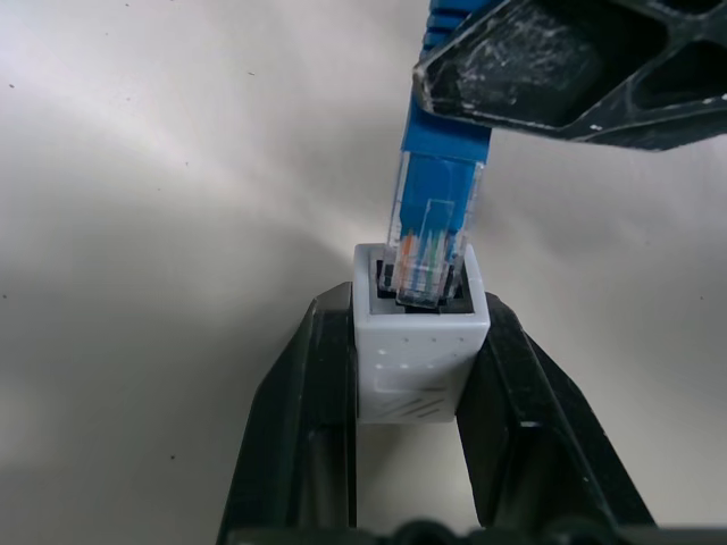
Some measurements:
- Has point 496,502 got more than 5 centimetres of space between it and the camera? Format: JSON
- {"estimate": true}
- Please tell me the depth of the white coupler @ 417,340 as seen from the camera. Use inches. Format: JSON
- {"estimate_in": 2.8}
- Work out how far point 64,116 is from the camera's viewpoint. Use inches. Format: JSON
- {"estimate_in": 4.3}
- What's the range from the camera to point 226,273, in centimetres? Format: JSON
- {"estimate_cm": 10.2}
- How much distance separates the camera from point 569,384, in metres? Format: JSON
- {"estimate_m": 0.066}
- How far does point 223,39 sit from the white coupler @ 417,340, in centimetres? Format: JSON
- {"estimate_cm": 10.9}
